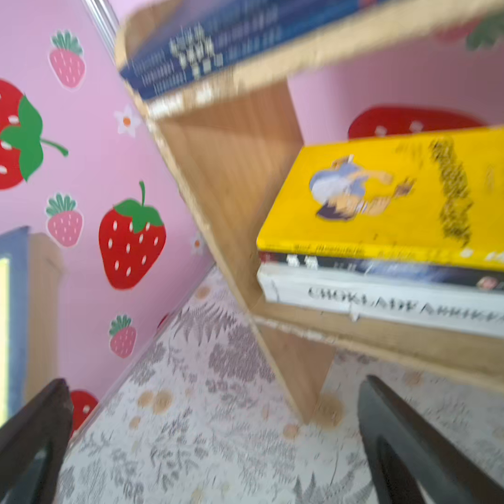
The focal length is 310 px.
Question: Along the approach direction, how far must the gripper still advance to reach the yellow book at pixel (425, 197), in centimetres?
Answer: Around 16.2 cm forward.

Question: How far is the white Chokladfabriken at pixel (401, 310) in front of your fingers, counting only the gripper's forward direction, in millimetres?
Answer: Estimated 121 mm.

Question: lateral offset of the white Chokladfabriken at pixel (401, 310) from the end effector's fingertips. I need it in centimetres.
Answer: It comes to 14.5 cm to the right.

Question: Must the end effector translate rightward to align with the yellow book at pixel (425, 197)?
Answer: yes

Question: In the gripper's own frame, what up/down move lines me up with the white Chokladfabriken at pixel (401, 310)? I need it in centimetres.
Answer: The gripper should go 7.8 cm down.

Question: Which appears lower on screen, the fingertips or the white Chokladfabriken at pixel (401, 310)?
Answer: In the photo, the fingertips appear lower than the white Chokladfabriken at pixel (401, 310).

